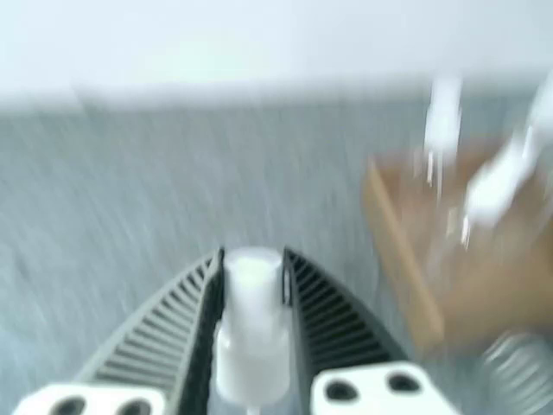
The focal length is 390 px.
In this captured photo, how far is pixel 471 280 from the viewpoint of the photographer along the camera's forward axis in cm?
33.3

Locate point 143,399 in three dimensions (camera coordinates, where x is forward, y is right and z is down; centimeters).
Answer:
(6.9, -2.3, 3.3)

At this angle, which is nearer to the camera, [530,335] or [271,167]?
[530,335]

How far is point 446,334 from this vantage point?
0.940 ft

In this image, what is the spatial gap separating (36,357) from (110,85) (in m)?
0.316

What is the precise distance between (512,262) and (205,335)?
336 millimetres

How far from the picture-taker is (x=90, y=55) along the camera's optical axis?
458mm

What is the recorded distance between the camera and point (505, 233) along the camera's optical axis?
35.7 cm

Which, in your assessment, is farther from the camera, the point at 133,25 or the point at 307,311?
the point at 133,25

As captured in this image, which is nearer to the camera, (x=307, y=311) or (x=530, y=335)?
(x=307, y=311)

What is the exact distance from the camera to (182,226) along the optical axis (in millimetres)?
370

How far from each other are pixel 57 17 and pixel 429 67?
42.9cm

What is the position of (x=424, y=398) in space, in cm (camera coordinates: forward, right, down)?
(6.9, 2.7, 3.3)

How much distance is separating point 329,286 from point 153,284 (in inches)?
10.49

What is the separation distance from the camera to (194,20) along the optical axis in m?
0.426

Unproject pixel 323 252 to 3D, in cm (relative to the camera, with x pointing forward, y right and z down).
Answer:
(35.3, 4.4, 3.8)

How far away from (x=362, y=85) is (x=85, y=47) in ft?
1.068

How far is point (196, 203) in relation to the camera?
1.260 ft

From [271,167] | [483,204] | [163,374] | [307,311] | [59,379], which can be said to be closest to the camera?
[163,374]

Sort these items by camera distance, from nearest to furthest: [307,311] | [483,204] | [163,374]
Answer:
[163,374]
[307,311]
[483,204]

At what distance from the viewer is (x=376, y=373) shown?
0.075 metres

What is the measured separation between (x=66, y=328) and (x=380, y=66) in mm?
438

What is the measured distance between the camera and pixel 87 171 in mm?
408
